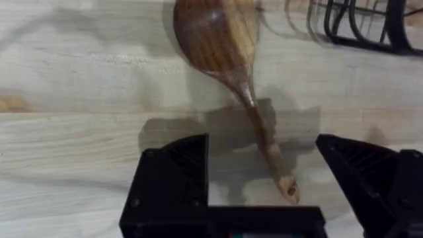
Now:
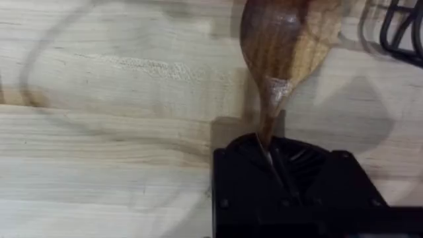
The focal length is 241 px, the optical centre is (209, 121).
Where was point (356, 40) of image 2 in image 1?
[306, 32]
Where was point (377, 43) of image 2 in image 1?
[322, 33]
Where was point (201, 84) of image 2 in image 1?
[186, 77]
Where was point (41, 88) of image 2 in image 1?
[20, 91]
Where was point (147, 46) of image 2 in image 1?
[133, 43]
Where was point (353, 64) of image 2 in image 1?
[306, 52]
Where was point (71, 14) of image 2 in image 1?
[55, 14]
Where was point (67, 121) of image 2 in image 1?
[51, 125]
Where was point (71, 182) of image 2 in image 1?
[56, 192]
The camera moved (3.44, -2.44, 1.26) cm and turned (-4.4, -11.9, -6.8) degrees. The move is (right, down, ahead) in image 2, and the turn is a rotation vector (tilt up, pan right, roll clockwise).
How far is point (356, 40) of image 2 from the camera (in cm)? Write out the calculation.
Match in image 1: (306, 32)
Lens distortion: small
Corrected for the turn = (306, 32) rotated by (4.4, 11.9, 6.8) degrees = (388, 15)
Disparity in x = 388 - 356 = 32 px
Pixels from centre = 388 - 209 = 179 px
Depth = (focal length * move right - pixels from centre * move ahead) / disparity = (241 * 3.44 - 179 * 1.26) / 32 = (829.04 - 225.54) / 32 = 603.5 / 32 = 18.9 cm
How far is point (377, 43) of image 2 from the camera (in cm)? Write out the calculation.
Match in image 1: (322, 33)
Lens distortion: small
Corrected for the turn = (322, 33) rotated by (4.4, 11.9, 6.8) degrees = (409, 17)
Disparity in x = 409 - 377 = 32 px
Pixels from centre = 409 - 209 = 200 px
Depth = (focal length * move right - pixels from centre * move ahead) / disparity = (241 * 3.44 - 200 * 1.26) / 32 = (829.04 - 252) / 32 = 577.04 / 32 = 18.0 cm
